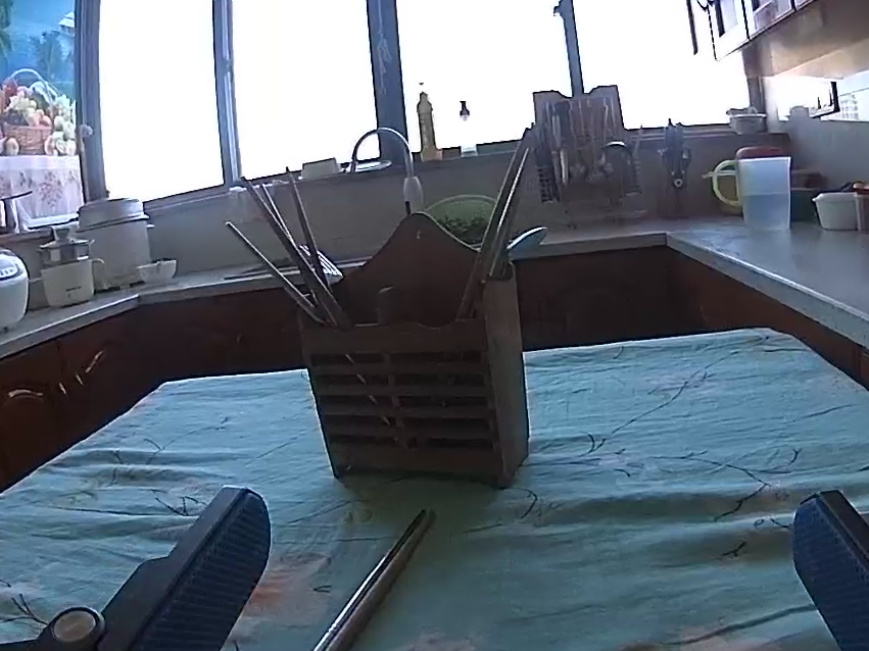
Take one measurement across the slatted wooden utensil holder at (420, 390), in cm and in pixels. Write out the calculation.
True size ≈ 18.3 cm
Edge pixels: (401, 222), (422, 472)
Size in the image = √((422 − 401)² + (472 − 222)²) = 251 px
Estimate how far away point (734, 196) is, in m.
1.36
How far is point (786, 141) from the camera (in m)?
1.97
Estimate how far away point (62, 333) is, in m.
1.16
